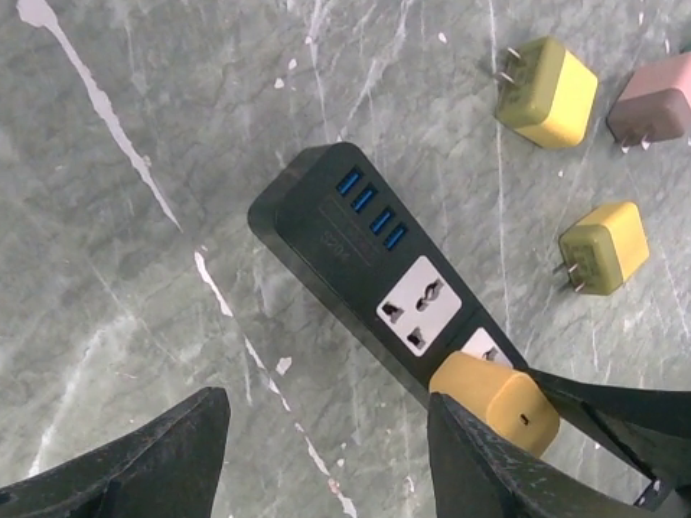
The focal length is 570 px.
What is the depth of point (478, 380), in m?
0.243
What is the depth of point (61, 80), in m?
0.198
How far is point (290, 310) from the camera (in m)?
0.255
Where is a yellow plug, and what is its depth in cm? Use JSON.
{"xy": [496, 393], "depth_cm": 23.1}
